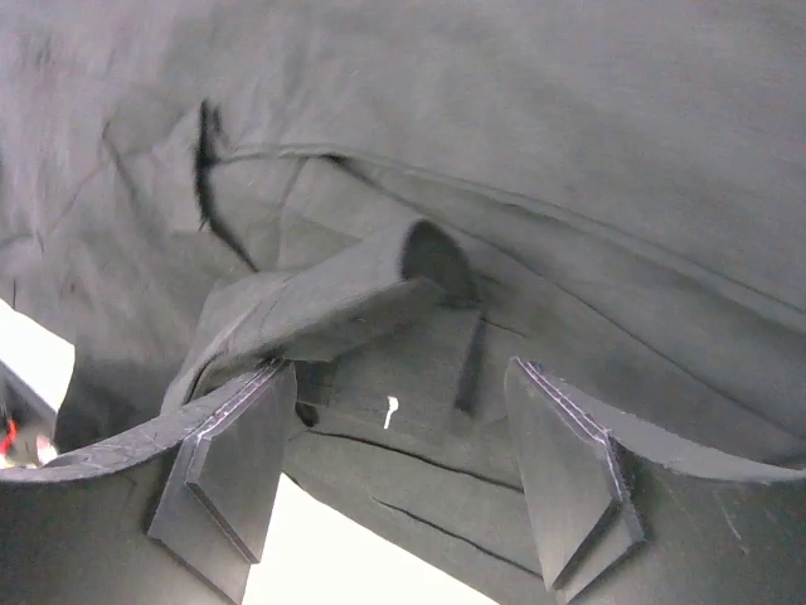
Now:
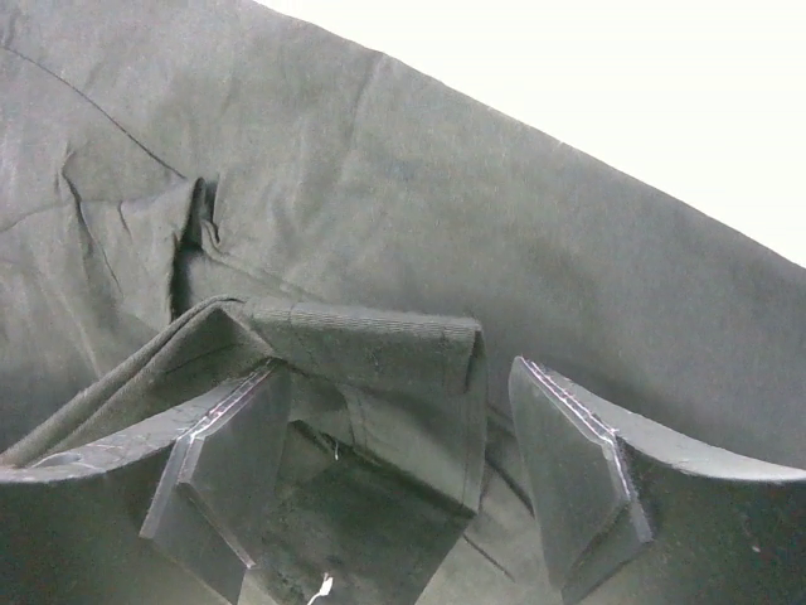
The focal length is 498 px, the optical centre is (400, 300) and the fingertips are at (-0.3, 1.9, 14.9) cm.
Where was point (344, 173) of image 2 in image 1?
[312, 49]
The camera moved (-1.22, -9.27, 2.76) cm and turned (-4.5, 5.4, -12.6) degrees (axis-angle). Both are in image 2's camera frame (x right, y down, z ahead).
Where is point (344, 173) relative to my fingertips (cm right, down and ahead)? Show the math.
Same point in image 1: (312, 49)
Lens distortion: small
Without the rotation = (312, 49) rotated by (4.5, -5.4, 12.6) degrees = (323, -26)
Parallax in y = -26 - 173 = -199 px
Pixels from centre = -26 - 300 = -326 px
Depth = (focal length * move down - pixels from centre * move ahead) / parallax = (498 * (-9.27) - (-326) * 2.76) / (-199) = (-4616.46 - (-899.76)) / (-199) = -3716.7 / (-199) = 18.7 cm
Right of the camera = (x - centre x) * depth / focal length = (344 - 400) * 18.7 / 498 = -2.1 cm
Down from the camera = (y - centre y) * depth / focal length = (173 - 300) * 18.7 / 498 = -4.8 cm
From the fingertips = (right, down, depth) - fingertips = (-2.1, -4.8, 18.7) - (-0.3, 1.9, 14.9) = (-1.8, -6.7, 3.8) cm
If I closed now, would that point be between the fingertips? no
